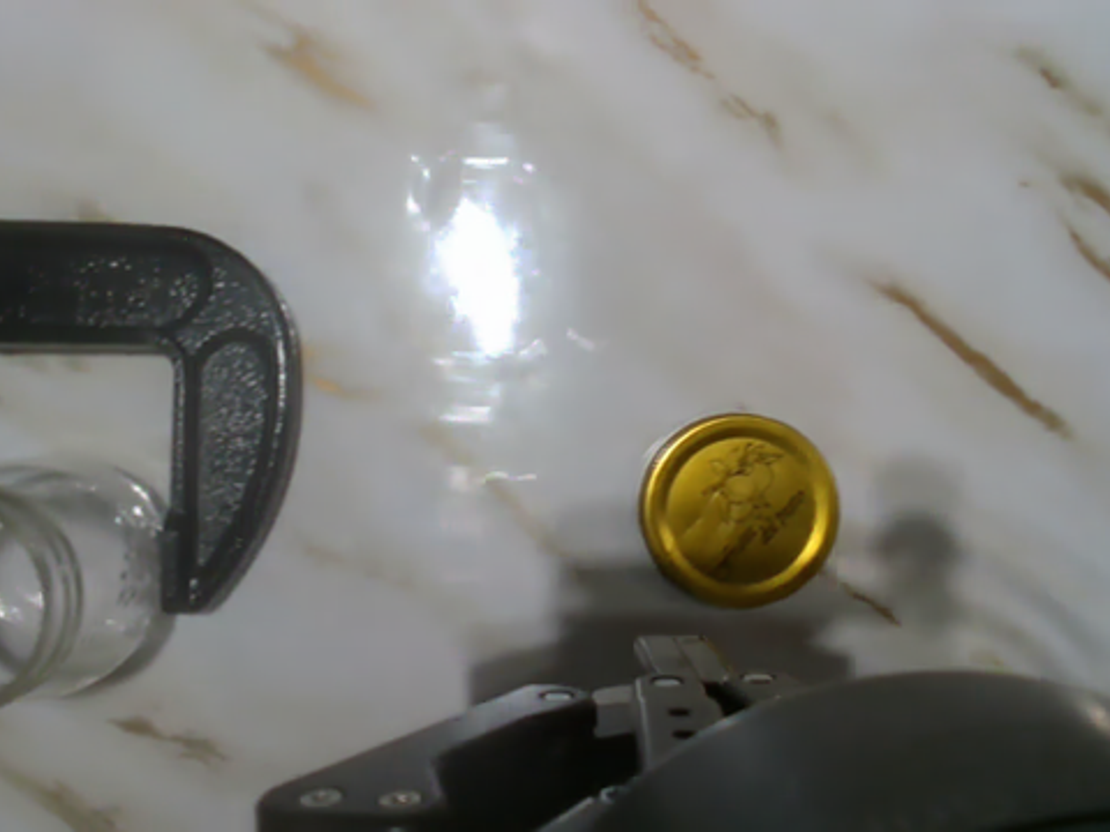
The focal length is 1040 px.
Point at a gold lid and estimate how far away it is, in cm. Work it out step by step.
Position in the image: (741, 500)
Endpoints: (641, 510), (838, 510)
Apparent size = 838 - 641 = 197 px
True size: about 7.0 cm
Distance from the camera = focal length * true size / apparent size = 1040 * 7.0 / 197 = 37.0 cm
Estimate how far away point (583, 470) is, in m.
0.392
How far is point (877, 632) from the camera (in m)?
0.392
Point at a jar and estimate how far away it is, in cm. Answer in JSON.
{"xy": [1, 574], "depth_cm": 39.5}
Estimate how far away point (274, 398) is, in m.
0.380
